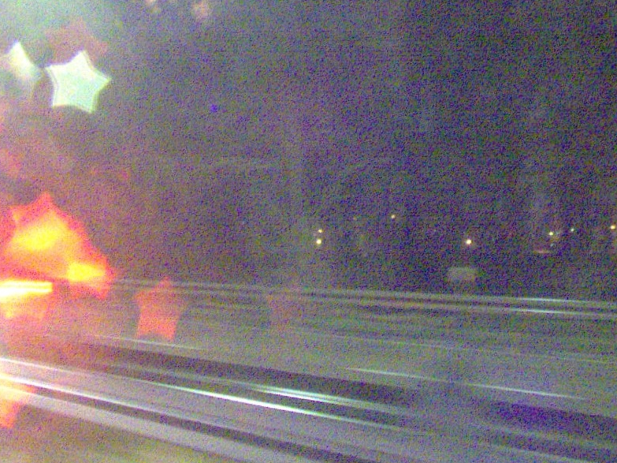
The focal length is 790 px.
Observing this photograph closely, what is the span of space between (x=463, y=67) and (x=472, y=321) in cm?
1684

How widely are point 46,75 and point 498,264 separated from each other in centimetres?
3906

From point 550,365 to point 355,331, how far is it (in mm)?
4971

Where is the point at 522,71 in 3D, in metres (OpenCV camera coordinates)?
(8.25, -5.99, 30.13)

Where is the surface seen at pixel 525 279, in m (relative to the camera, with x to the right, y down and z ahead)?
(8.62, 1.85, 31.06)

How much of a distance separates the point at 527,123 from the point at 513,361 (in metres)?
20.3

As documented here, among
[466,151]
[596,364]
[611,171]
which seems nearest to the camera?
[596,364]

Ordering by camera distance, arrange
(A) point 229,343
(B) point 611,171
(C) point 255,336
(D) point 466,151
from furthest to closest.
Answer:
(B) point 611,171 → (D) point 466,151 → (C) point 255,336 → (A) point 229,343

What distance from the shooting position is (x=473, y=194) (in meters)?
31.5

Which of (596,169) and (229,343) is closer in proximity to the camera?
(229,343)

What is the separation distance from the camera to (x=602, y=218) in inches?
1800

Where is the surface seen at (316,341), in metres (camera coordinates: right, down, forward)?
(0.15, 1.87, 13.83)

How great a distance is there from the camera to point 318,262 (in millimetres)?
21850

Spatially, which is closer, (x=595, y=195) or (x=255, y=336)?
(x=255, y=336)

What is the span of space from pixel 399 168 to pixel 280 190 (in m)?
7.25

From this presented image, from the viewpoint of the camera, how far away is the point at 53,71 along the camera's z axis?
60586mm

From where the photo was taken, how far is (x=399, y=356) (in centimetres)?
1185

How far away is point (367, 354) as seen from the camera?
39.3 feet

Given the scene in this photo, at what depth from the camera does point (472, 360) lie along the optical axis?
11.3 metres

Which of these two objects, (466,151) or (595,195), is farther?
(595,195)

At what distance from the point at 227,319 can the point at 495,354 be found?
23.7 ft

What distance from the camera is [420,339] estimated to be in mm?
14058

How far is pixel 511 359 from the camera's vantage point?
11.6 meters
